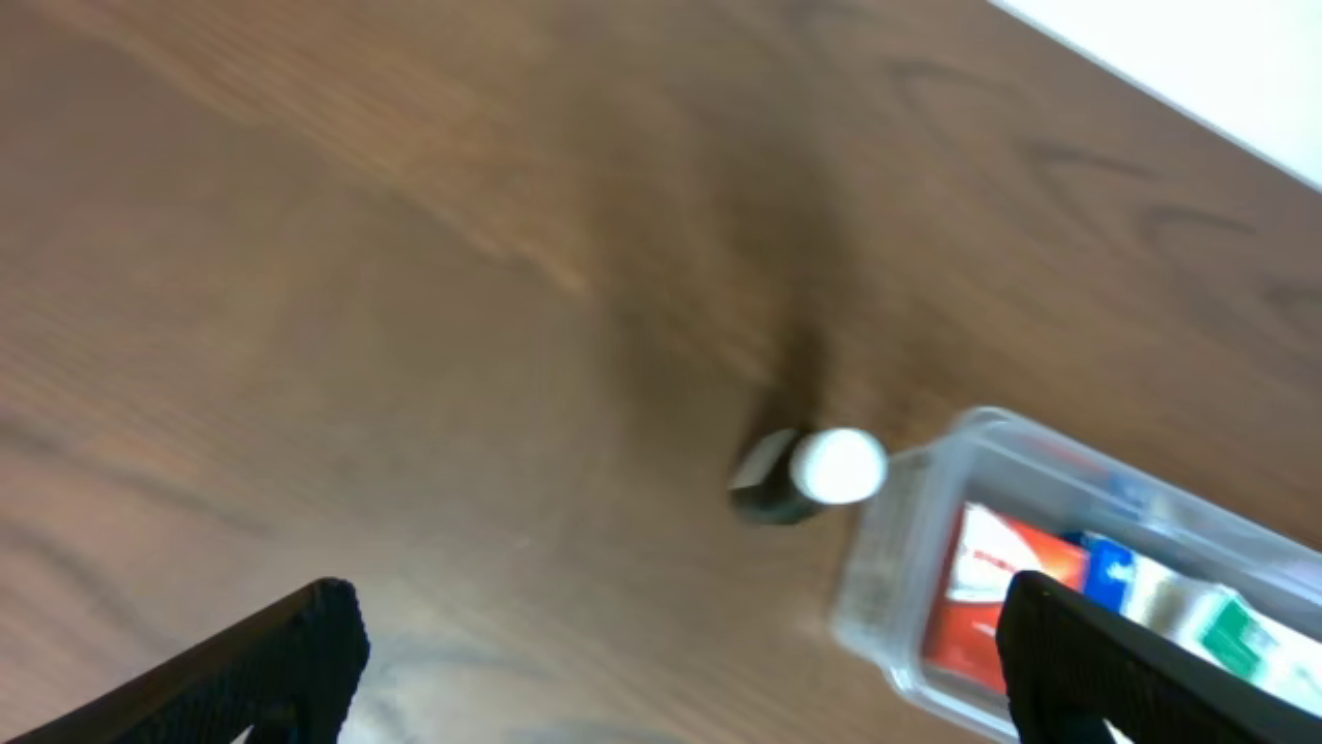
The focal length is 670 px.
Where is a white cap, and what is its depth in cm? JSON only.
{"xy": [837, 466], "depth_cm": 26.8}
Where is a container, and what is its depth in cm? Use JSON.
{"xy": [1002, 463], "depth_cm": 33.6}
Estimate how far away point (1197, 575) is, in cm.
37.6
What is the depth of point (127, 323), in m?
0.339
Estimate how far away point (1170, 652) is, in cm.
6.9
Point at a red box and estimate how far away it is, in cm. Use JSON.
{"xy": [1002, 548], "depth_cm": 34.9}
